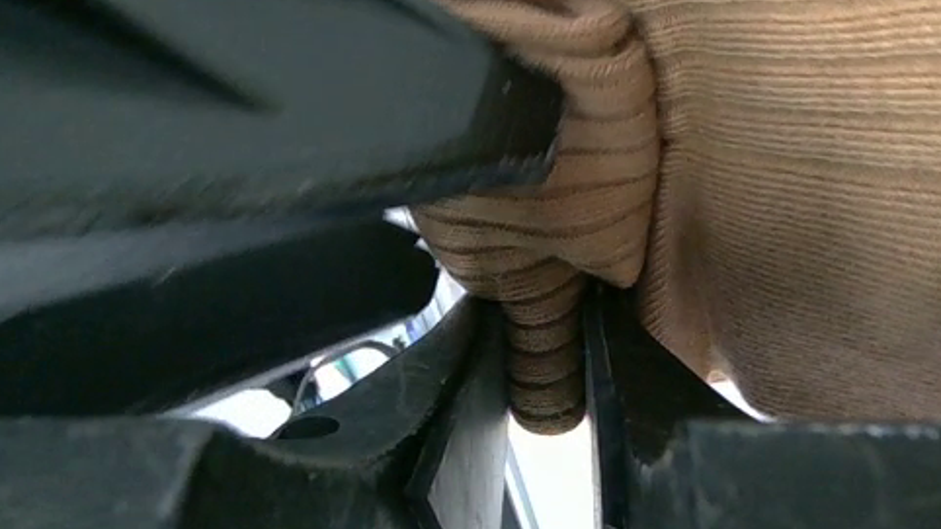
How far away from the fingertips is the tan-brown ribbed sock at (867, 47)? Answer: Distance from the claw tips to the tan-brown ribbed sock at (867, 47) is estimated at 8.5 cm.
